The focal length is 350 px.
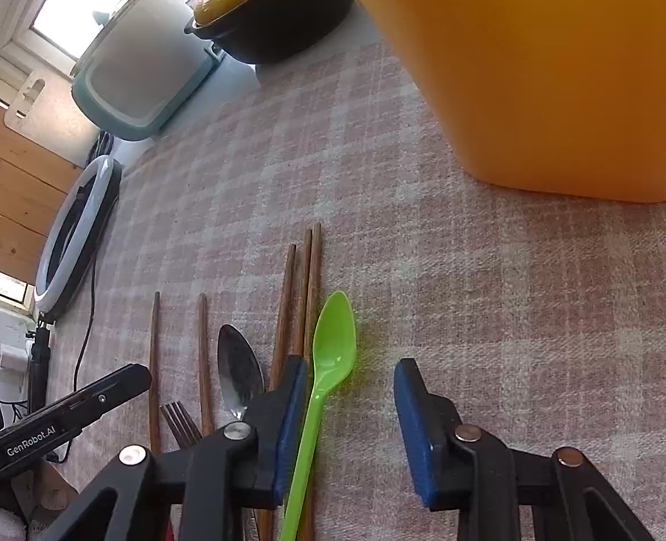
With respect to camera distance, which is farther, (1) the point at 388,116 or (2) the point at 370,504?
(1) the point at 388,116

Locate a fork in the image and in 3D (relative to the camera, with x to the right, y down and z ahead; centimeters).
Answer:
(182, 424), at (-8.8, 8.9, 17.6)

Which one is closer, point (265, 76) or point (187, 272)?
point (187, 272)

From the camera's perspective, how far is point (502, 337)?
0.397 ft

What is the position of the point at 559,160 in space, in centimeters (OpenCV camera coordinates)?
(8.0, -4.0, 10.1)

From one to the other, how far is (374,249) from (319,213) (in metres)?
0.042

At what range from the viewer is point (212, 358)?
196 mm

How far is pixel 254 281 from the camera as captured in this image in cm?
19.7

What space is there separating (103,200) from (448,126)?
408mm

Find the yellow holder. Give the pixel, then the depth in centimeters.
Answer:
(558, 26), 5.1 centimeters

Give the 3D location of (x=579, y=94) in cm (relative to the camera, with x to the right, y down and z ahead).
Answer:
(6.6, -4.8, 6.8)

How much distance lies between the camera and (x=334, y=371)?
0.144 metres

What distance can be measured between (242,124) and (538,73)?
24.8 centimetres

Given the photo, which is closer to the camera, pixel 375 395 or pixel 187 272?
pixel 375 395

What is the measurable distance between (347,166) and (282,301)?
8.2cm

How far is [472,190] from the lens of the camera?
0.484 ft

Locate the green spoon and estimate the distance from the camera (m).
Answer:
(327, 373), 0.144 m

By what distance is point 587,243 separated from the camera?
113 millimetres

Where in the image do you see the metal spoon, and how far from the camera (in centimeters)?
(239, 367), 17.2 centimeters

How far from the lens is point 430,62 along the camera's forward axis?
86 millimetres

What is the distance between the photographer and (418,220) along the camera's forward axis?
0.157 metres
